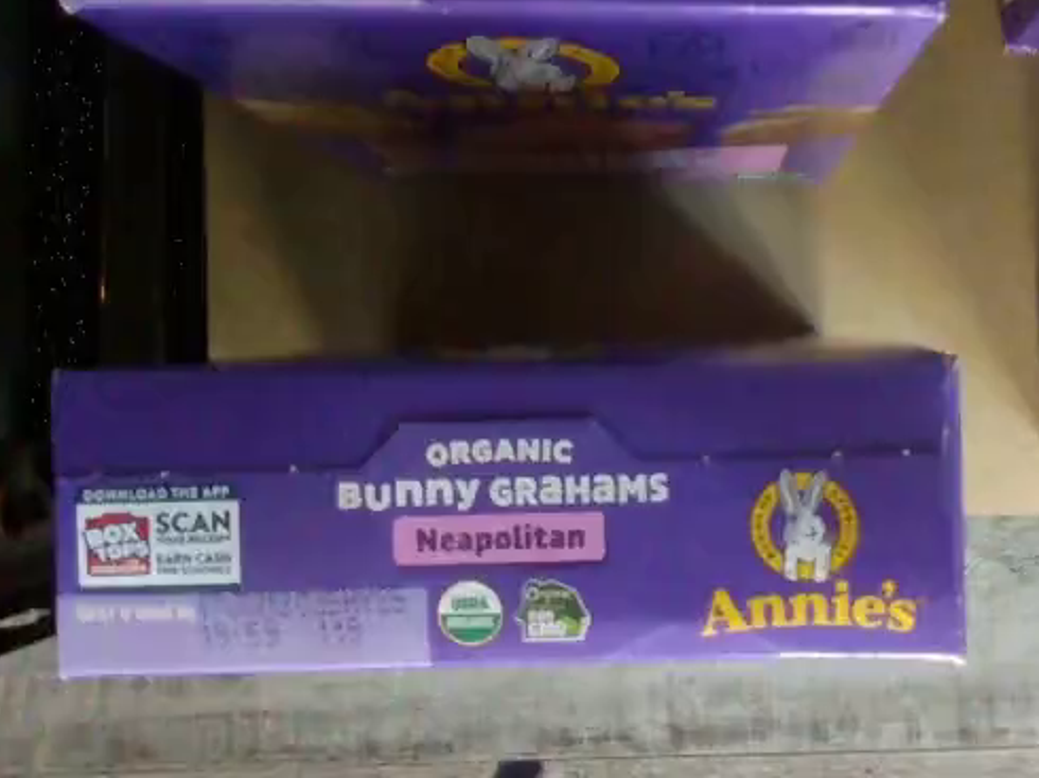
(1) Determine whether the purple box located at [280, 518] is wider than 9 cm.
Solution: No
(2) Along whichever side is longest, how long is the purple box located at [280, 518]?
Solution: 13.4 cm
